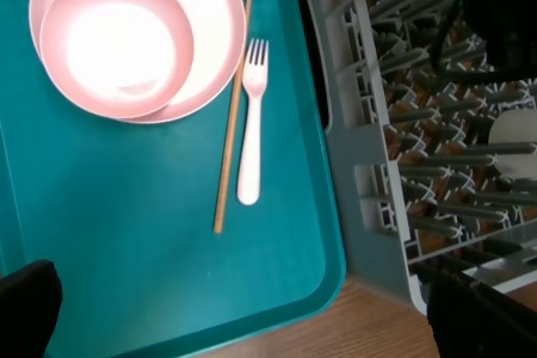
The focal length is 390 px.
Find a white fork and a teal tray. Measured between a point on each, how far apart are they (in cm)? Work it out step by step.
White fork: at (257, 67), depth: about 38.0 cm
Teal tray: at (103, 184), depth: about 34.7 cm
Difference across the image: about 17.8 cm
Depth difference = 38.0 - 34.7 = 3.3 cm
Total distance = sqrt(difference across the image^2 + depth difference^2) = sqrt(17.8^2 + 3.3^2) = 18.1 cm
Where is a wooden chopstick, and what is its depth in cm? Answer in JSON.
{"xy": [248, 1], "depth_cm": 38.7}
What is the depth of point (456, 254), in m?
0.42
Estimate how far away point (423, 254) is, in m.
0.41
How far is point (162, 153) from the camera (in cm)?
36.1
